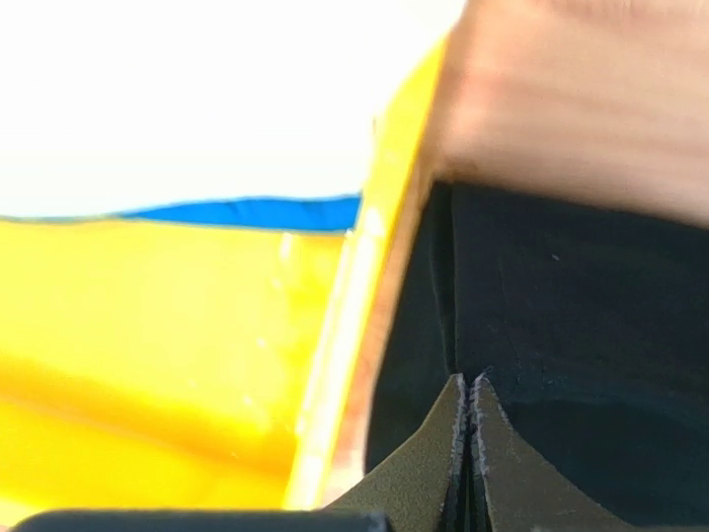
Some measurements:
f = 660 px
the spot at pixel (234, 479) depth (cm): 30.1
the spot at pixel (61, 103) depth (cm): 25.6
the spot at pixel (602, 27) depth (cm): 25.5
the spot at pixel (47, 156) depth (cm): 26.6
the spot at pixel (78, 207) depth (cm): 27.9
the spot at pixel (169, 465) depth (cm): 30.2
